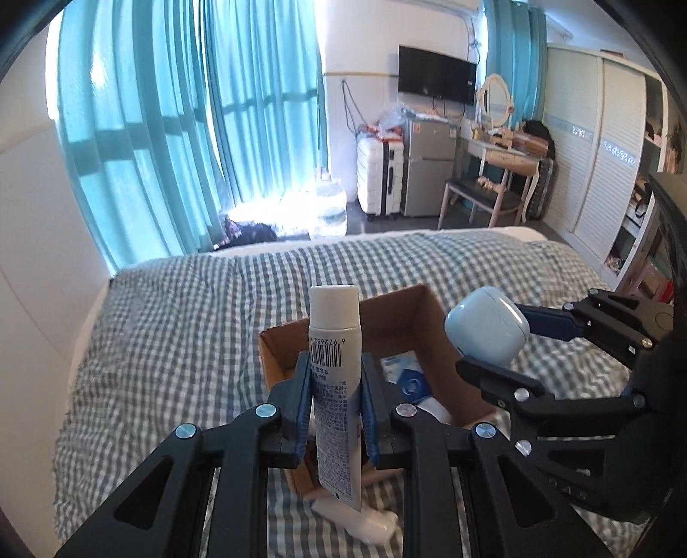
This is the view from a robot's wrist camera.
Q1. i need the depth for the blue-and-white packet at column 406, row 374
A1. Around 32.8 centimetres.

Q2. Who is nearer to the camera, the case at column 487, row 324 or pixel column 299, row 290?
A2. That's the case at column 487, row 324.

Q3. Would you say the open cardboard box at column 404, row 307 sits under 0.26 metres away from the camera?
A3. No

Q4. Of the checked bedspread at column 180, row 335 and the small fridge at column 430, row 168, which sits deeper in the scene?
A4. the small fridge

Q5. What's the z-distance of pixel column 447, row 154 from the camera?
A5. The camera is 165.5 centimetres from pixel column 447, row 154.

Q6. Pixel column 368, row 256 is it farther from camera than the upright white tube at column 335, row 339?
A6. Yes

